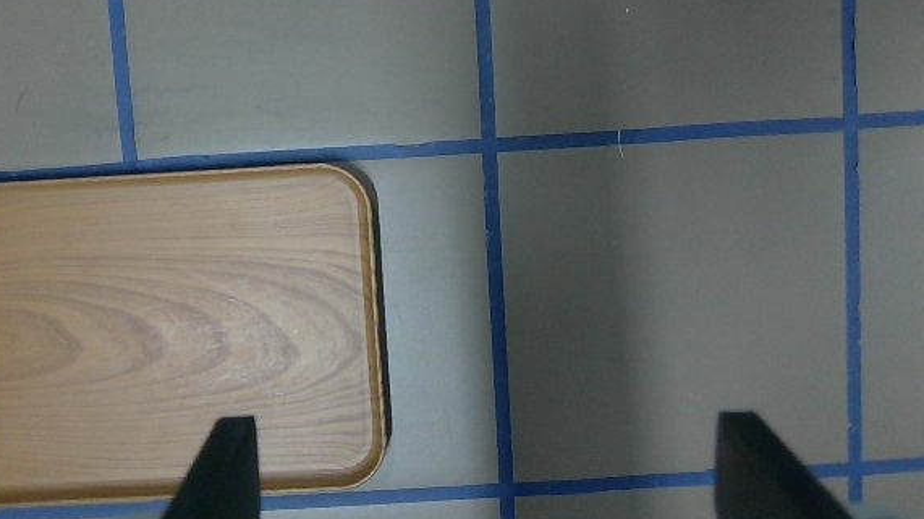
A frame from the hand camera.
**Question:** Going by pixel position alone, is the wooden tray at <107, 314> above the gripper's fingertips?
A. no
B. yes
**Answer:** B

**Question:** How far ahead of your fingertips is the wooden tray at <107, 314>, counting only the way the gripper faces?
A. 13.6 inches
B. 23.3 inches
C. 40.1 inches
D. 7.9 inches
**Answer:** A

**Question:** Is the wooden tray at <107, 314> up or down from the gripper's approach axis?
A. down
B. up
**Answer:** A

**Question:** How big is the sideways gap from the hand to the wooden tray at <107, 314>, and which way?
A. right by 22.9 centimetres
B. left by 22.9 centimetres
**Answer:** B

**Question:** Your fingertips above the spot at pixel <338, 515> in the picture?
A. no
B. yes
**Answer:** B

